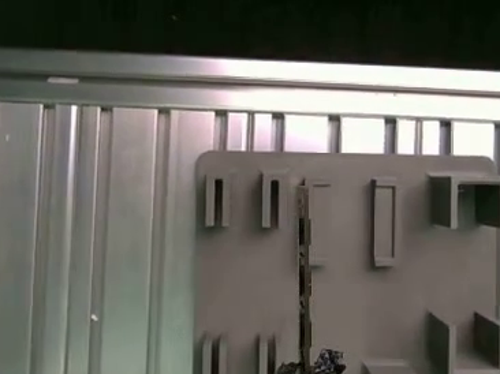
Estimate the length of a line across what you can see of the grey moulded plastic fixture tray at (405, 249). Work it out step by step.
Physical span: about 20.9 cm
Opposite edges: (195, 293), (498, 298)
Span in pixels = sqrt((498 - 195)^2 + (298 - 293)^2) = 303 px
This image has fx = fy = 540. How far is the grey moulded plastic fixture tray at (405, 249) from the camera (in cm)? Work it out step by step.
Distance = focal length * physical span / span in pixels = 540 * 20.9 / 303 = 37.2 cm
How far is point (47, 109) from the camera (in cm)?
37.5
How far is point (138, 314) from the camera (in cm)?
37.1
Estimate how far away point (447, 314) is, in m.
0.371
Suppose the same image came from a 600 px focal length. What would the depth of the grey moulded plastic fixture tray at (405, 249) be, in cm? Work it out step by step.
Distance = focal length * physical span / span in pixels = 600 * 20.9 / 303 = 41.4 cm
